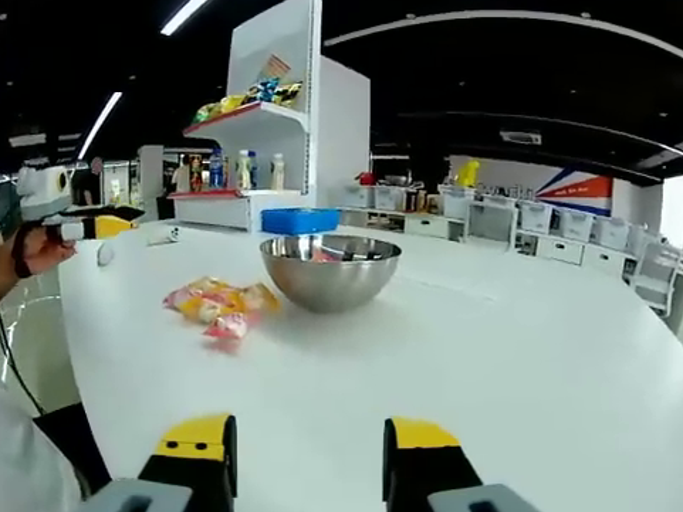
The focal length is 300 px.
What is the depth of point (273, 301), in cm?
42.6
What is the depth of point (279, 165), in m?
1.304
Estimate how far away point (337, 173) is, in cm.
323.5
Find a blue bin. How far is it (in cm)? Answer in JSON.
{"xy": [288, 220], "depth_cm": 108.3}
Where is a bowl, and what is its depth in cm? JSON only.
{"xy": [328, 274], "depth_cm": 33.9}
